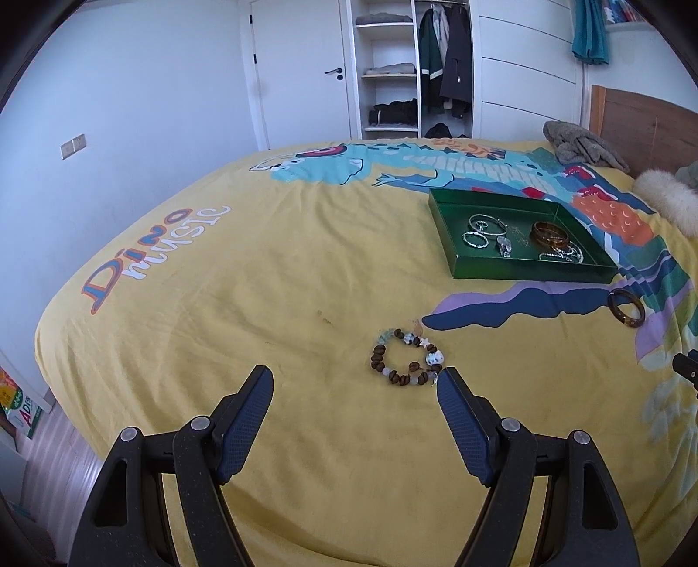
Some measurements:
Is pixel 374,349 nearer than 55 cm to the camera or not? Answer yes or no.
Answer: yes
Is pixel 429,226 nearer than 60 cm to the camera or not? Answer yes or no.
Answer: yes
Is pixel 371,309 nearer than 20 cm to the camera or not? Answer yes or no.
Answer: no
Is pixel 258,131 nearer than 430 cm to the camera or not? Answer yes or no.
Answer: yes
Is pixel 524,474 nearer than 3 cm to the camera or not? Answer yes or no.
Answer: no
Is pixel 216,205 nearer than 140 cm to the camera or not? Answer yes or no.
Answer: yes
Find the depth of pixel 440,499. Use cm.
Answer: 15.2 cm
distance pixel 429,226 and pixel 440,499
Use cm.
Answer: 37.9 cm
